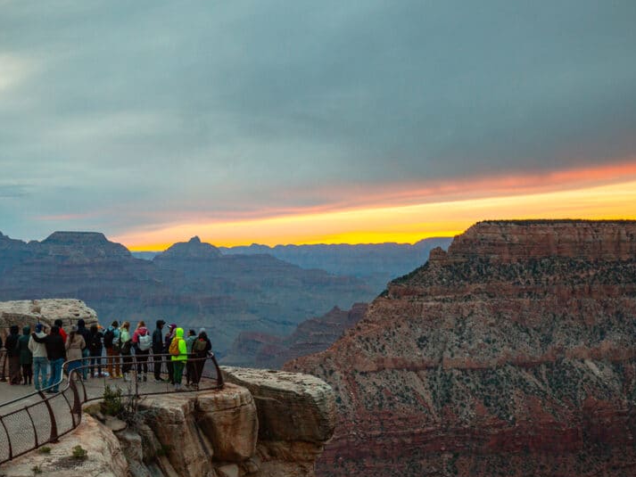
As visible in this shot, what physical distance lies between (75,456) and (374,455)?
5650 cm

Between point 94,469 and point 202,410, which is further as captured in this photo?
point 202,410

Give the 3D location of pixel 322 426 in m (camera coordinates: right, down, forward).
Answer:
(0.10, 4.48, 16.45)

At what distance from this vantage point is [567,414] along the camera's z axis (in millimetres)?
70701

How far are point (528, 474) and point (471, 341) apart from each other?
16166 mm

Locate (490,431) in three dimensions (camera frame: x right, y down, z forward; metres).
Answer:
(16.63, 18.66, 67.29)

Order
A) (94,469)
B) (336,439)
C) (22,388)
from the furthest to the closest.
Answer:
(336,439)
(22,388)
(94,469)

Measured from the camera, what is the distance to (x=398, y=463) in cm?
6463

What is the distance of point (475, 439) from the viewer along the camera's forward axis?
220 feet

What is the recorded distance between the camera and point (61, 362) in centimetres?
1689

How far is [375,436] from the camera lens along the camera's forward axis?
65.3m

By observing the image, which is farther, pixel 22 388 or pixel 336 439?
pixel 336 439

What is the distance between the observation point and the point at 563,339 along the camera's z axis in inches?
3147

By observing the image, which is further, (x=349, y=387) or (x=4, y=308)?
(x=349, y=387)

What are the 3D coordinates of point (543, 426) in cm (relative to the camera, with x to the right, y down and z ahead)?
(2205, 1844, 6821)

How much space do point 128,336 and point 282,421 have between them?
5.76m

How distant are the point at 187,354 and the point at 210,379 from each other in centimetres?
93

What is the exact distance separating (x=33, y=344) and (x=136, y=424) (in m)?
4.41

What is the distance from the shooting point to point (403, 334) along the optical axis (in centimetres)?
7730

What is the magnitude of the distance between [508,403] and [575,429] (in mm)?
6665

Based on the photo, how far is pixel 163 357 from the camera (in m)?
17.3

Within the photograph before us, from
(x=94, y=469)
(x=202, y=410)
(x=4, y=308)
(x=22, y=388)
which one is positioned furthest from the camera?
(x=4, y=308)

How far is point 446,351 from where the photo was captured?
7550cm
